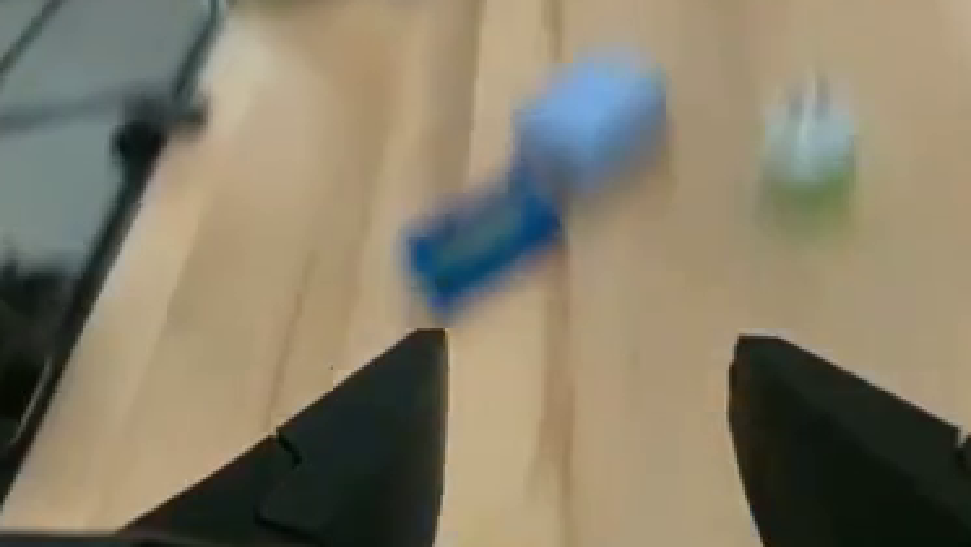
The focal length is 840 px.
Right now, the blue block at (x=594, y=123) is 10 inches from the gripper tips.
